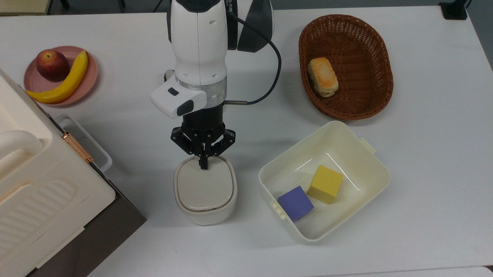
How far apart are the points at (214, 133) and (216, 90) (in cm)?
11.5
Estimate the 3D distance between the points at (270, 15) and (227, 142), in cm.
24.6
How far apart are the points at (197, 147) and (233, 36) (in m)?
0.224
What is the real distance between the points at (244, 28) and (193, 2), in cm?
12.0
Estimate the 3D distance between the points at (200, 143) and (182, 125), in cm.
5.3
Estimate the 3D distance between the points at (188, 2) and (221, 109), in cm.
20.0
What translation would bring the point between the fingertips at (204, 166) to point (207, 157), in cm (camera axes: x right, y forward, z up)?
0.8, -2.9, 1.9
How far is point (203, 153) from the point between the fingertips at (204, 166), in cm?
3.7
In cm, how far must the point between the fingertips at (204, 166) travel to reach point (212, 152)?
5.1
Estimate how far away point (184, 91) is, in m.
0.550
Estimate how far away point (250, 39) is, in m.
0.586
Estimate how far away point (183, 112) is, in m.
0.552
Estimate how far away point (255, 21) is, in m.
0.568
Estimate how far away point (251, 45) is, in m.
0.599
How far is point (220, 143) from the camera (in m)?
0.684
